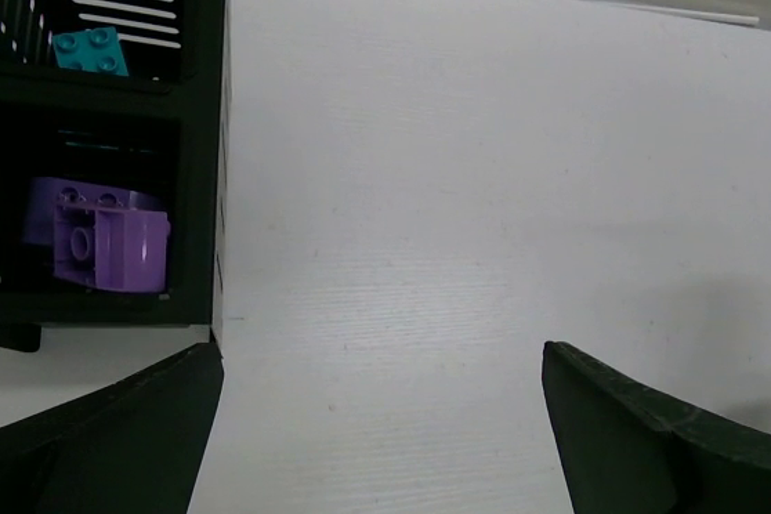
To pick up the purple lego at (111,249), how wide is it across? Say it as you would aloud.
Three centimetres.
Camera distance of the purple lego at (111,249)? Say it as you would aloud.
Twenty centimetres.
Which is farther from the spot the photo was taken from, the small teal plastic brick at (93,51) or the black container at (148,127)?
The small teal plastic brick.
Estimate, in the real 3D scene, the distance from the purple lego at (111,249) to the black container at (148,127). Say it as you would aloud.
Six centimetres.
